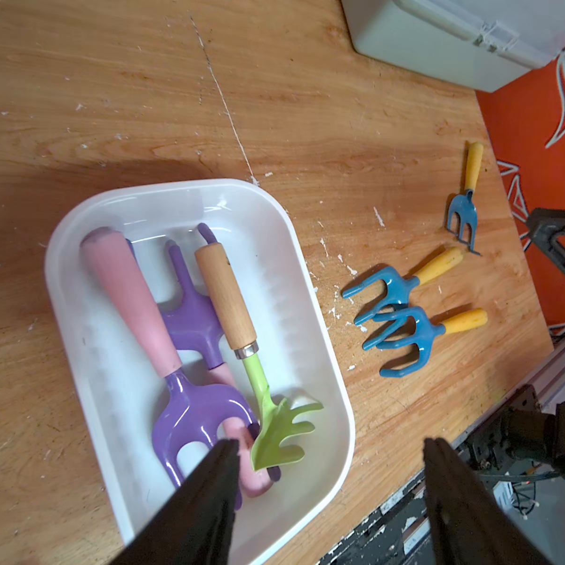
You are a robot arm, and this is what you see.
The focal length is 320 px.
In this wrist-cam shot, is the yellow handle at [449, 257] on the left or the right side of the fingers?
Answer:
Right.
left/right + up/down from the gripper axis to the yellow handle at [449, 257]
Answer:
Right 18 centimetres, down 10 centimetres.
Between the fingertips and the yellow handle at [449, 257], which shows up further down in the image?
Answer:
The fingertips.
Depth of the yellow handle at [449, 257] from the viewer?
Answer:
Approx. 46 centimetres.
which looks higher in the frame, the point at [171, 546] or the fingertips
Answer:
The fingertips.
